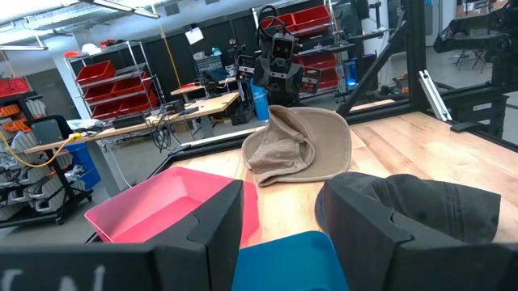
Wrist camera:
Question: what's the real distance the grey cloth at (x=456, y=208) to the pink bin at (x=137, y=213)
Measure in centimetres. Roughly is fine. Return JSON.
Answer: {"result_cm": 51}

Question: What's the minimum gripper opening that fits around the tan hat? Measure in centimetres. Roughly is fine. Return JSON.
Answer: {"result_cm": 15}

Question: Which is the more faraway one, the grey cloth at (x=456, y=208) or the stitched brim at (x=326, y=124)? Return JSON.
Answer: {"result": "stitched brim"}

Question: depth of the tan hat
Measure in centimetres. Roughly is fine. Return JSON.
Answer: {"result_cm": 54}

